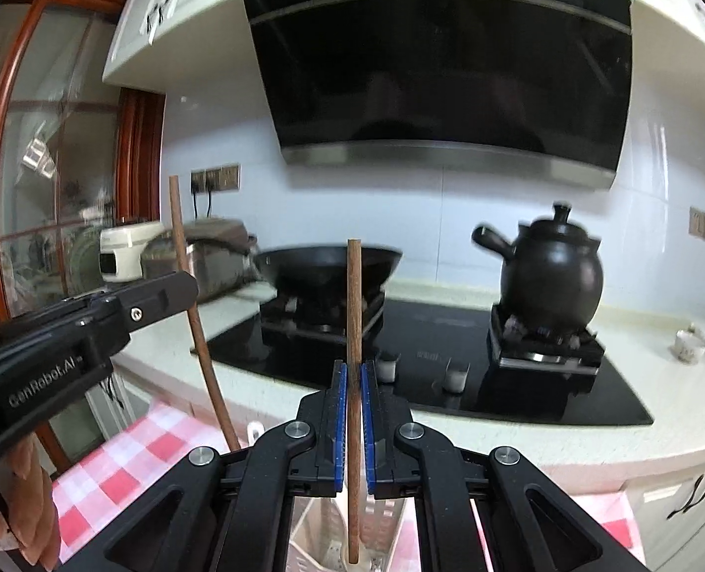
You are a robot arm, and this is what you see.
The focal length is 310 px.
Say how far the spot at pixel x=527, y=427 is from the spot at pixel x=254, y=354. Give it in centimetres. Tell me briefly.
44.0 centimeters
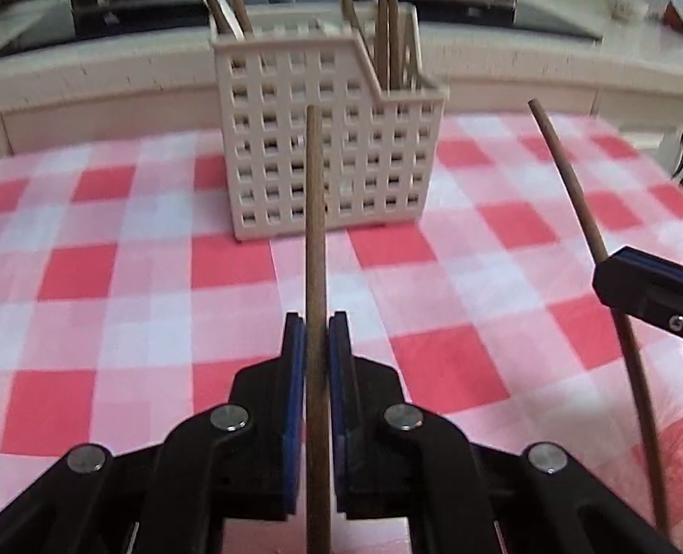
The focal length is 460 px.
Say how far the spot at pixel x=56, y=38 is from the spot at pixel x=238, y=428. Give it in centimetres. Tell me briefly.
51.3 centimeters
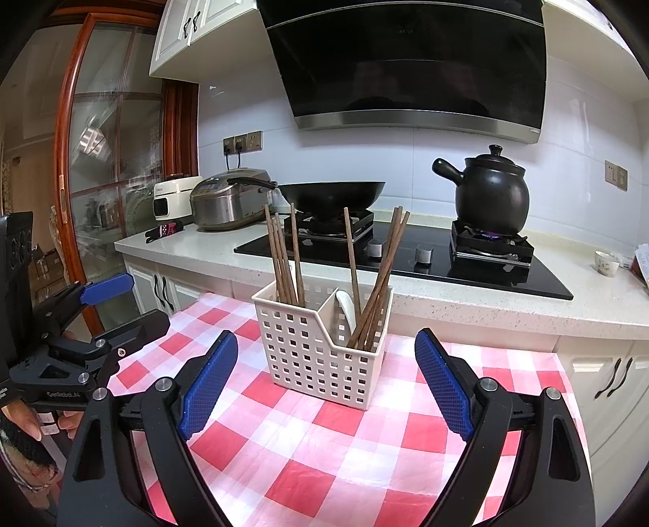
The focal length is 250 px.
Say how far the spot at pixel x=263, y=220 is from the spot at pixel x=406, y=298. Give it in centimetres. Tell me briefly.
76.9 centimeters
